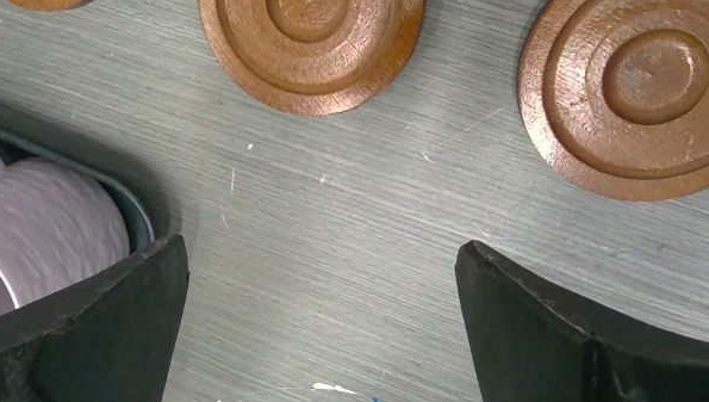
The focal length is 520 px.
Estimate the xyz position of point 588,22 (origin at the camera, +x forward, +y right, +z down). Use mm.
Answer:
(216, 97, -75)

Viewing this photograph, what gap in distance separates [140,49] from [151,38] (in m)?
0.010

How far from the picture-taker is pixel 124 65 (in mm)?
277

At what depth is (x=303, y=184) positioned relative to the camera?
0.283m

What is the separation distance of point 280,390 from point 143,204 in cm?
15.5

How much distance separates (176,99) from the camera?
27.9 cm

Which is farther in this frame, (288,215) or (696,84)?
(288,215)

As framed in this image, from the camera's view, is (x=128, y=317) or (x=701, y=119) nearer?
(x=128, y=317)

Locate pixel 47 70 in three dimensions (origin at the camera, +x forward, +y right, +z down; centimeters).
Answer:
(28.9, -17.9, -7.6)

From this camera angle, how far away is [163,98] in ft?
0.920

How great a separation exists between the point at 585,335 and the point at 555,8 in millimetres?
177

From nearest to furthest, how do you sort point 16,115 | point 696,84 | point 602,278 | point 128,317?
point 128,317 < point 696,84 < point 602,278 < point 16,115

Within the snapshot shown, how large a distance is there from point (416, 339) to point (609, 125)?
0.157 metres

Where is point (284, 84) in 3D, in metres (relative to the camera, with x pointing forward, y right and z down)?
(0.254, -0.035, -0.058)

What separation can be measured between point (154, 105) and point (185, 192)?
2.10 inches

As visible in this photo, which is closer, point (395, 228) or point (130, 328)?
point (130, 328)

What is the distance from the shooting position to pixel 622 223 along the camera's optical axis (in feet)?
0.839

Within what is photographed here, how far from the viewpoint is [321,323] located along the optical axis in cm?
31.7

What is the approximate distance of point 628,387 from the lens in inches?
2.62

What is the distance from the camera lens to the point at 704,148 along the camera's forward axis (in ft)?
0.744

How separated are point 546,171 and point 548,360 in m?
0.179

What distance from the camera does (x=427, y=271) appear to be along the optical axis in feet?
0.944

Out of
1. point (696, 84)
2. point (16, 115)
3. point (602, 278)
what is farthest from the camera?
point (16, 115)
